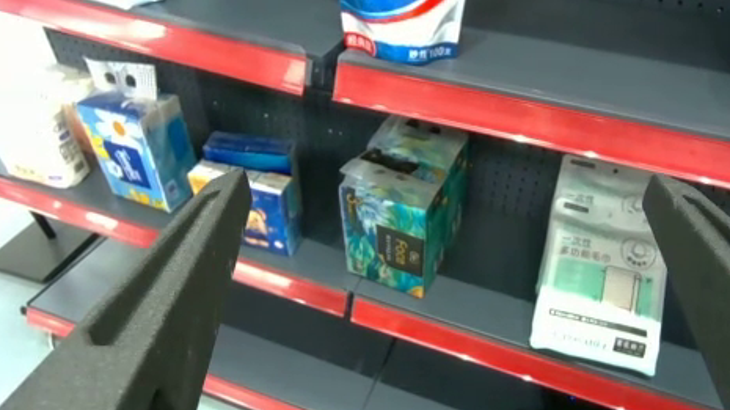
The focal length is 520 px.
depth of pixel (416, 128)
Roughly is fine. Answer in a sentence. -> It's roughly 777 mm from the lens.
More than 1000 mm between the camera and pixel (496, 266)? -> no
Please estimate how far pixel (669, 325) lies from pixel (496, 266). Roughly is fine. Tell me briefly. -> approx 272 mm
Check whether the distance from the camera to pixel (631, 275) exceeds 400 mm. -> yes
